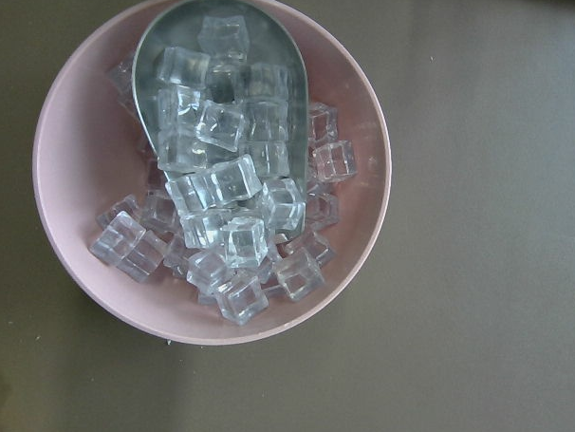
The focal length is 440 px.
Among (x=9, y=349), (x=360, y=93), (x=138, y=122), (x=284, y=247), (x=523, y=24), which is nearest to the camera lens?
(x=360, y=93)

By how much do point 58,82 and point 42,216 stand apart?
7.4 centimetres

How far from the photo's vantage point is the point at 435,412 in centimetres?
35.6

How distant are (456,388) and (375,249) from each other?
0.432ft

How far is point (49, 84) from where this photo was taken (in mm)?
335

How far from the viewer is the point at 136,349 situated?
0.34 m

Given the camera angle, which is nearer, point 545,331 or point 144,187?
point 144,187

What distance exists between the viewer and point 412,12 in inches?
13.87

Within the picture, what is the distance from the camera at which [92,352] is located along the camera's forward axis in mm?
339

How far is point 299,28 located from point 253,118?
0.06 metres

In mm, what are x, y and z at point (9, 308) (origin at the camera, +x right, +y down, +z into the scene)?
(-213, 70, 334)

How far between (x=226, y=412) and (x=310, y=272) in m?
0.15

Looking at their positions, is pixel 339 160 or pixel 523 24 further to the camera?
pixel 523 24

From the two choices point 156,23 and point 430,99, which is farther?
point 430,99

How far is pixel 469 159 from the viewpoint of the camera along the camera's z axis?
1.168 ft

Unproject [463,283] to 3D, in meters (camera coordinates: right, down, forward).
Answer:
(0.143, 0.055, 0.356)

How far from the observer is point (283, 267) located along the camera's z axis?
0.907 feet

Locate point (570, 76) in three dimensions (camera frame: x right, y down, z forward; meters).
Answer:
(0.234, -0.115, 0.361)

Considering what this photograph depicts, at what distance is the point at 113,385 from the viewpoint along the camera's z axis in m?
0.34

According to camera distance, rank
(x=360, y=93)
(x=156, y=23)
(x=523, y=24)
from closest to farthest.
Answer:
1. (x=156, y=23)
2. (x=360, y=93)
3. (x=523, y=24)

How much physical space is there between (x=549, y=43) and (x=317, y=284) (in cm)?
28.4

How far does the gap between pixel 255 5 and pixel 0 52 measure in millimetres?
223

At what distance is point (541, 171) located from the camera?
360 millimetres
